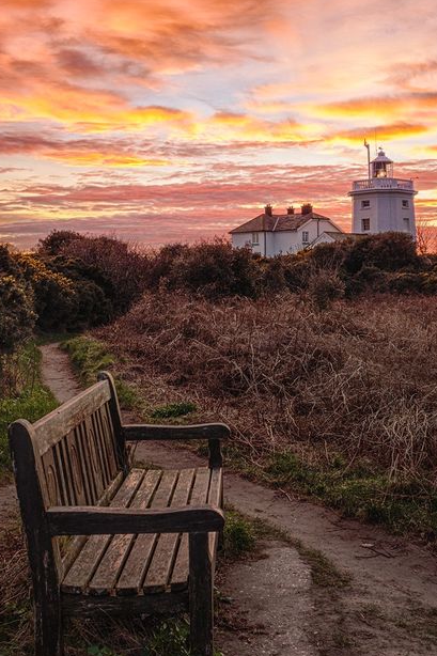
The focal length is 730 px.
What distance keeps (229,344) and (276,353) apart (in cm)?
121

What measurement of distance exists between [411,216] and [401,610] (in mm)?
50748

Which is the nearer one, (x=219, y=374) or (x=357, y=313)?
(x=219, y=374)

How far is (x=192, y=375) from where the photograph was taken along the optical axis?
37.8 ft

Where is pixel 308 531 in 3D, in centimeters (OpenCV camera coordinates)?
(75, 166, 623)

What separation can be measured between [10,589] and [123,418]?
5007 millimetres

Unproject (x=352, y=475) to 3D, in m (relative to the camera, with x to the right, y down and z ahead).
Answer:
(1.31, 1.43, 7.27)

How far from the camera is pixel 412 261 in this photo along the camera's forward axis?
86.4 ft

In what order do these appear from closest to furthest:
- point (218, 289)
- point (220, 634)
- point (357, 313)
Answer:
1. point (220, 634)
2. point (357, 313)
3. point (218, 289)

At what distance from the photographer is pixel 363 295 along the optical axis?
22236 mm

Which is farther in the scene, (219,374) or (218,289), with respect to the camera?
(218,289)

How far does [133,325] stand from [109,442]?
11.8 meters

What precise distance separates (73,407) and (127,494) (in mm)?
1019

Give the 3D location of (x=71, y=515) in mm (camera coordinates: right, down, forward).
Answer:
(-698, 884, 3708)

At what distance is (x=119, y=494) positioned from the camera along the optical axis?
5.25 metres

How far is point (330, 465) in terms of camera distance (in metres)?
7.57

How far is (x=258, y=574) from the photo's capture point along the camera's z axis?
5371mm

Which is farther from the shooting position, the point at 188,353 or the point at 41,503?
the point at 188,353

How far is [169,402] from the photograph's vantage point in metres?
10.3

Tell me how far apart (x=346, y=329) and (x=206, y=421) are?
4304mm

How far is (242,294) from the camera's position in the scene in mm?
19741

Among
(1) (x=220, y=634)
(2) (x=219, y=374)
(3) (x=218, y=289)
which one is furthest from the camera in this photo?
(3) (x=218, y=289)

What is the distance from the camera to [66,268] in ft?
75.5
